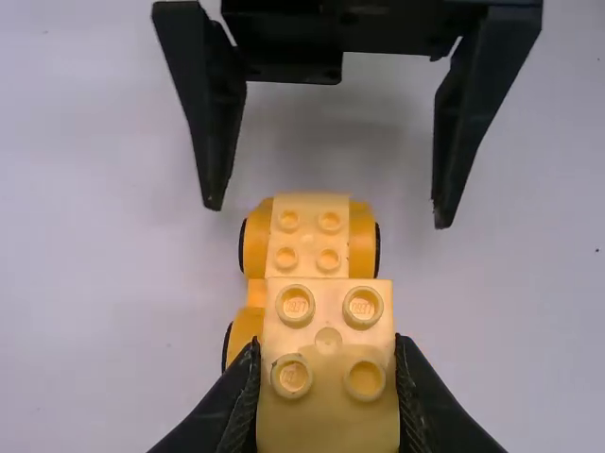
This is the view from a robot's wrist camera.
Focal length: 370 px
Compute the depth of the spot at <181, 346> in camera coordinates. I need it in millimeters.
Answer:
about 165 mm
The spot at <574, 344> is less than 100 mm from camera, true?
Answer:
no
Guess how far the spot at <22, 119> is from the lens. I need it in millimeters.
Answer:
about 226 mm
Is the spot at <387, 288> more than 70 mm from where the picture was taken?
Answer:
yes
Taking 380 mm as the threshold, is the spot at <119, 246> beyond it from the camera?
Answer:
no
